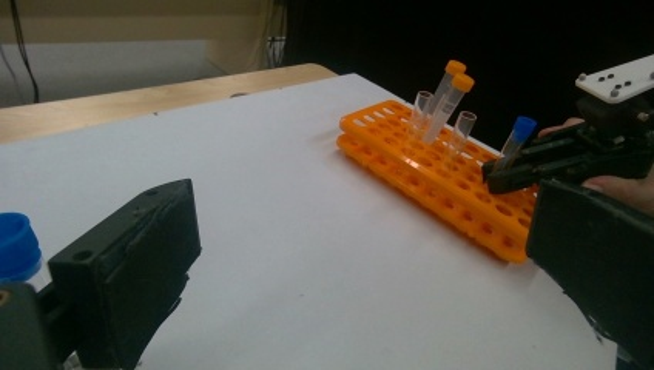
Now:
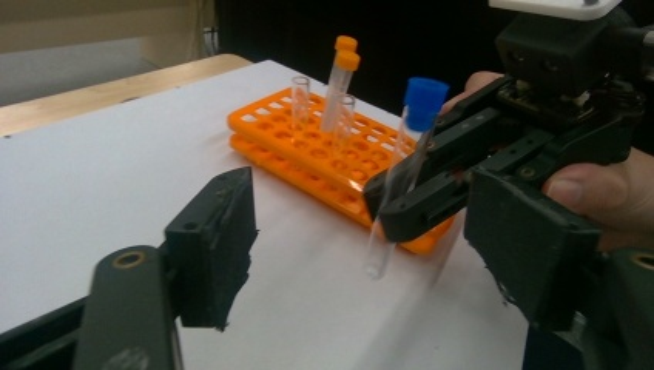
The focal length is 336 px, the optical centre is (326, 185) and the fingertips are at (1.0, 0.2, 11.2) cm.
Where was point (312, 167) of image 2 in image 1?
[417, 172]
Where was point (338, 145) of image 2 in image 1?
[440, 156]
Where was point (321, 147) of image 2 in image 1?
[427, 155]
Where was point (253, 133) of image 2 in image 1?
[363, 136]
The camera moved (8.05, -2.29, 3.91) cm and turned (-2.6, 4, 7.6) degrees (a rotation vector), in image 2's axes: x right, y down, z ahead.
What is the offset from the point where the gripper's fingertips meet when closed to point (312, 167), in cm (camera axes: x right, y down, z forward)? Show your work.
In image 1: (417, 172)
Lens distortion: small
Without the rotation = (417, 172) rotated by (2.6, -4, -7.6) degrees = (389, 147)
Shift in x = 389 - 312 = 77 px
Pixels from centre = 389 - 326 = 63 px
Depth = (focal length * move right - pixels from centre * move ahead) / shift = (336 * 8.05 - 63 * 3.91) / 77 = (2704.8 - 246.33) / 77 = 2458.47 / 77 = 31.9 cm
Right of the camera = (x - centre x) * depth / focal length = (312 - 326) * 31.9 / 336 = -1.3 cm
Down from the camera = (y - centre y) * depth / focal length = (167 - 185) * 31.9 / 336 = -1.7 cm
From the fingertips = (right, down, depth) - fingertips = (-1.3, -1.7, 31.9) - (1.0, 0.2, 11.2) = (-2.3, -1.9, 20.7) cm
Would the fingertips close on that exact spot? no
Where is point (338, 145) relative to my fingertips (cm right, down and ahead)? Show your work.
In image 1: (440, 156)
Lens distortion: small
Without the rotation = (440, 156) rotated by (2.6, -4, -7.6) degrees = (409, 128)
Shift in x = 409 - 338 = 71 px
Pixels from centre = 409 - 326 = 83 px
Depth = (focal length * move right - pixels from centre * move ahead) / shift = (336 * 8.05 - 83 * 3.91) / 71 = (2704.8 - 324.53) / 71 = 2380.27 / 71 = 33.5 cm
Right of the camera = (x - centre x) * depth / focal length = (338 - 326) * 33.5 / 336 = 1.2 cm
Down from the camera = (y - centre y) * depth / focal length = (145 - 185) * 33.5 / 336 = -4.0 cm
From the fingertips = (right, down, depth) - fingertips = (1.2, -4.0, 33.5) - (1.0, 0.2, 11.2) = (0.2, -4.2, 22.3) cm
Would the fingertips close on that exact spot? no
